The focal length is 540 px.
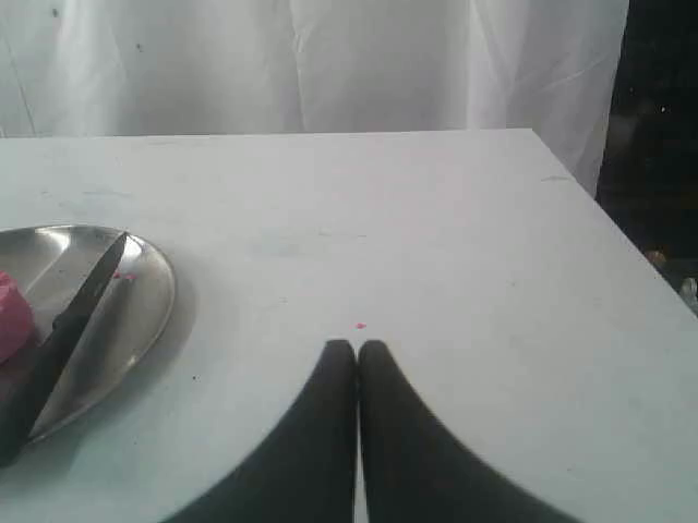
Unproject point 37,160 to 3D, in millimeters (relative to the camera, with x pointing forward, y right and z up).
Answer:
(661, -377, 93)

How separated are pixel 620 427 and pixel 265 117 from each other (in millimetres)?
619

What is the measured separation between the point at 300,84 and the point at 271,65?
0.047m

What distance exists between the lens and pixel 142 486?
0.285 m

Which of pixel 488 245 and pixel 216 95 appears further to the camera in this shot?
pixel 216 95

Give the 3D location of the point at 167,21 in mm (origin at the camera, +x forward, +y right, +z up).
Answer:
(729, -242, 290)

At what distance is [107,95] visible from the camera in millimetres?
779

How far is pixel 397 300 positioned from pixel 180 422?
0.183 metres

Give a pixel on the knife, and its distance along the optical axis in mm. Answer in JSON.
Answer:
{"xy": [65, 328], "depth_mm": 374}

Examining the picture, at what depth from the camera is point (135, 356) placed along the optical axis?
1.175 ft

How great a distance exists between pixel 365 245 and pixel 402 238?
1.53 inches

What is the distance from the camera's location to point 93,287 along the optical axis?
0.414 m

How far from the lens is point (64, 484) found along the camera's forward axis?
28.5 cm

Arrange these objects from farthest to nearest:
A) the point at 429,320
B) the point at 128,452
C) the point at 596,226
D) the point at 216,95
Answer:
the point at 216,95
the point at 596,226
the point at 429,320
the point at 128,452

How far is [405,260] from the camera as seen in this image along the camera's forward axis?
474 millimetres

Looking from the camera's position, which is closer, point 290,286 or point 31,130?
point 290,286

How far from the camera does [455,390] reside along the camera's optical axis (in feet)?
1.133

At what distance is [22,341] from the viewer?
14.46 inches
